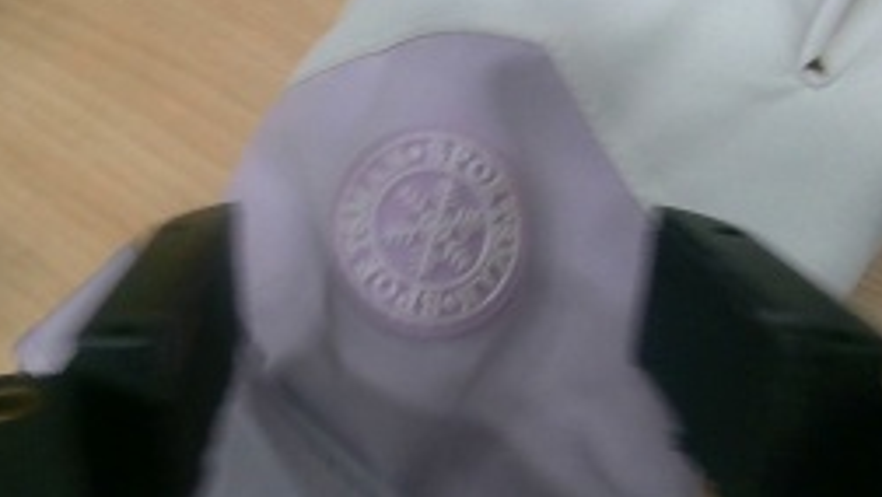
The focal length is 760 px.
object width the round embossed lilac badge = 2.8 cm.
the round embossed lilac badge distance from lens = 10.9 cm.
